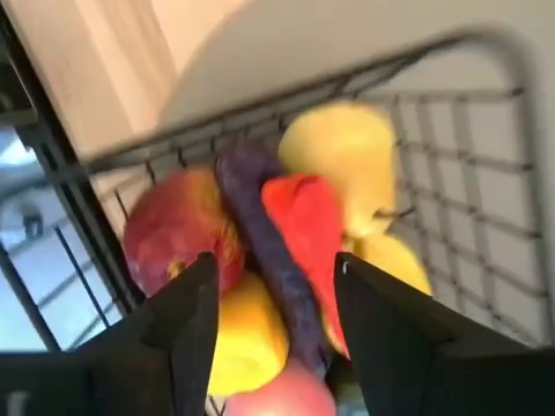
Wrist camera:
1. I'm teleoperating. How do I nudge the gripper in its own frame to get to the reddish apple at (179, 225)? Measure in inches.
left by 1.6 inches, down by 0.8 inches, forward by 3.3 inches
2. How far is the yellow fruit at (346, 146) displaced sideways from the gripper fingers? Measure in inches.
right by 1.8 inches
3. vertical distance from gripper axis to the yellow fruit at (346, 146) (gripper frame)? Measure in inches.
up by 0.7 inches
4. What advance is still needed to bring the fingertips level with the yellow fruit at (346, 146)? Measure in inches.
~4.0 inches
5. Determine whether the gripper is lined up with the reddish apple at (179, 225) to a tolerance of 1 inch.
no
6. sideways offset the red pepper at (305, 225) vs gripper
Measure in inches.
right by 0.8 inches
